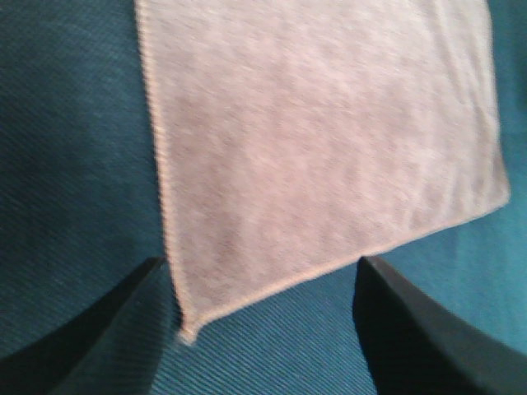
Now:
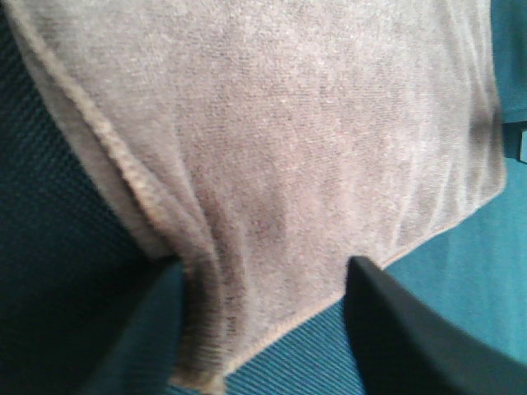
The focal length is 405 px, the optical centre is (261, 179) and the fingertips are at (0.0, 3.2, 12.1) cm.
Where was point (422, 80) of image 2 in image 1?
[426, 101]
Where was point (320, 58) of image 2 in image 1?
[344, 82]
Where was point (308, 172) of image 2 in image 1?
[335, 160]
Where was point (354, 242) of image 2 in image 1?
[371, 218]
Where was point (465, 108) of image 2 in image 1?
[468, 126]
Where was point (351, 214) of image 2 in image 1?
[368, 197]
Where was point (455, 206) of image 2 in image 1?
[463, 207]
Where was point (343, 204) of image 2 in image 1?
[362, 188]
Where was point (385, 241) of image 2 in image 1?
[399, 223]
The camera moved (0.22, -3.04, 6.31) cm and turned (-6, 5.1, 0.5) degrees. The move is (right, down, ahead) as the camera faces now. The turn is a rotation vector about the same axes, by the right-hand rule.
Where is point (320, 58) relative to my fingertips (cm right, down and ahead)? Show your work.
In image 1: (344, 82)
Lens distortion: small
With the camera's turn undone = (344, 82) rotated by (6, -5.1, -0.5) degrees = (308, 37)
Shift in y = 37 - 58 = -21 px
Pixels from centre = 37 - 179 = -142 px
Depth = (focal length × move down - pixels from centre × move ahead) / shift = (405 × (-3.04) - (-142) × 6.31) / (-21) = (-1231.2 - (-896.02)) / (-21) = -335.18 / (-21) = 16.0 cm
Right of the camera = (x - centre x) × depth / focal length = (320 - 261) × 16.0 / 405 = 2.3 cm
Down from the camera = (y - centre y) × depth / focal length = (58 - 179) × 16.0 / 405 = -4.8 cm
From the fingertips = (right, down, depth) - fingertips = (2.3, -4.8, 16.0) - (0.0, 3.2, 12.1) = (2.3, -8.0, 3.9) cm
Would closing now pinch that exact spot? no
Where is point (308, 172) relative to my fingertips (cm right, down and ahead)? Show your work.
In image 1: (335, 160)
Lens distortion: small
With the camera's turn undone = (335, 160) rotated by (6, -5.1, -0.5) degrees = (298, 117)
Shift in y = 117 - 172 = -55 px
Pixels from centre = 117 - 179 = -62 px
Depth = (focal length × move down - pixels from centre × move ahead) / shift = (405 × (-3.04) - (-62) × 6.31) / (-55) = (-1231.2 - (-391.22)) / (-55) = -839.98 / (-55) = 15.3 cm
Right of the camera = (x - centre x) × depth / focal length = (308 - 261) × 15.3 / 405 = 1.8 cm
Down from the camera = (y - centre y) × depth / focal length = (172 - 179) × 15.3 / 405 = -0.3 cm
From the fingertips = (right, down, depth) - fingertips = (1.8, -0.3, 15.3) - (0.0, 3.2, 12.1) = (1.8, -3.5, 3.2) cm
Would closing now pinch that exact spot? no
